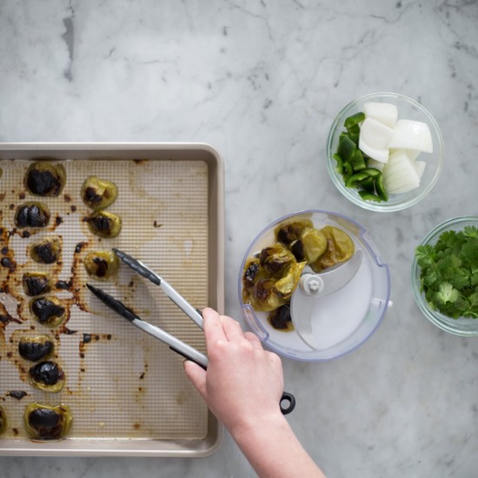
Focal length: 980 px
- the small glass bowl at pixel (429, 158)_width (centimeters): 13
- the metal tongs at pixel (162, 334) real-world length (centimeters): 24
- the small glass bowl at pixel (429, 158) camera distance (centimeters): 105
